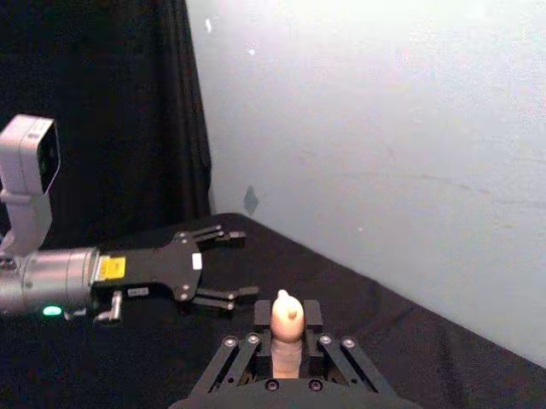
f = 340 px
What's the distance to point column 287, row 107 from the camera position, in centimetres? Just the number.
61.5
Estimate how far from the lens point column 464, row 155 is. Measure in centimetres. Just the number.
37.8
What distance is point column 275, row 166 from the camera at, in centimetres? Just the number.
68.9
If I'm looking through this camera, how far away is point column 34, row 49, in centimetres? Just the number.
73.3
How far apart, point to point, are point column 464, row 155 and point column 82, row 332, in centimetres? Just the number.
52.6
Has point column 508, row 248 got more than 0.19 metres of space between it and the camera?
yep
